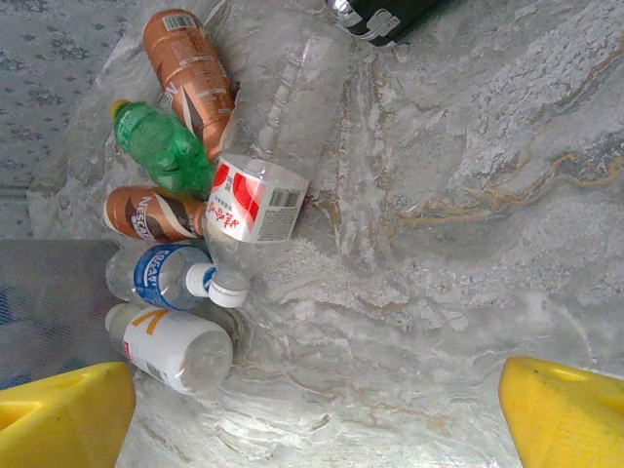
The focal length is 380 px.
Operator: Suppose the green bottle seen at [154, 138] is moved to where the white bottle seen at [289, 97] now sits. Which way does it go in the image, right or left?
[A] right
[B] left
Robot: A
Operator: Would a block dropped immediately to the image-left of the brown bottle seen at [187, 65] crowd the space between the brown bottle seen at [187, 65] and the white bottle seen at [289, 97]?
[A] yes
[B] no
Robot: B
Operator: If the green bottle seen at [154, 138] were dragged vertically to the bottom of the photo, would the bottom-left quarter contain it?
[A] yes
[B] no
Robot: A
